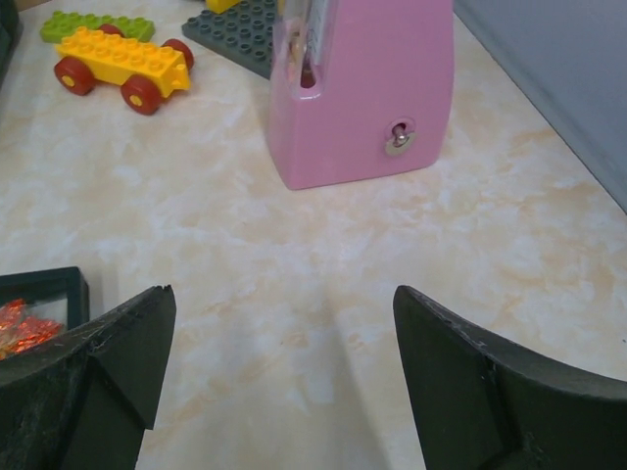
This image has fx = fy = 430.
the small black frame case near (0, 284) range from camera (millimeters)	205
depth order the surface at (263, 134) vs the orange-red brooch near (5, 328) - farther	surface at (263, 134)
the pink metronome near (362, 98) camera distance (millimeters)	232
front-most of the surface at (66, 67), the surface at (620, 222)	surface at (620, 222)
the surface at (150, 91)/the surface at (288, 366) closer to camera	surface at (288, 366)
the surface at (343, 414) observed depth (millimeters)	199
